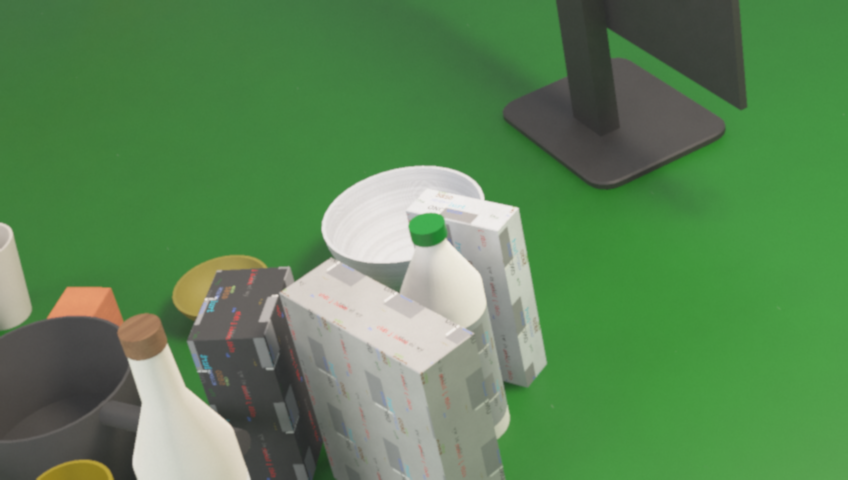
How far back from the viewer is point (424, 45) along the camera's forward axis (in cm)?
198.0

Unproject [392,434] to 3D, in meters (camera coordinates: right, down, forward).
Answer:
(-0.024, 0.151, 1.241)

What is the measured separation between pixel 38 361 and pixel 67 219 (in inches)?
13.09

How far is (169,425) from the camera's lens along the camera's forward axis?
111.9 cm

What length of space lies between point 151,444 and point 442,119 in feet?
2.581

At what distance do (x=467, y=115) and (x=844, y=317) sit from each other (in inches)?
21.92

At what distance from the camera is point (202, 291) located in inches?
63.84

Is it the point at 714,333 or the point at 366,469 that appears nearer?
the point at 366,469

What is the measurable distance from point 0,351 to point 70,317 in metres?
0.071

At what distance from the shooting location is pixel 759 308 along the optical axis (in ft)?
4.782

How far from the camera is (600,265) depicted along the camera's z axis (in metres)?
1.553

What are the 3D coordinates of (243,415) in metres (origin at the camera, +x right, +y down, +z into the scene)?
(-0.151, 0.147, 1.336)

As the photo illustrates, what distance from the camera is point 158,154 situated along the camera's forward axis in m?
1.883

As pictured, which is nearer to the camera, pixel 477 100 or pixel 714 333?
pixel 714 333

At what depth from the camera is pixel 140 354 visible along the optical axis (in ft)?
3.568

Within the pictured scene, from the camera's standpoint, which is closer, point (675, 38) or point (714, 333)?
point (714, 333)

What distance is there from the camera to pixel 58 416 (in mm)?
1511
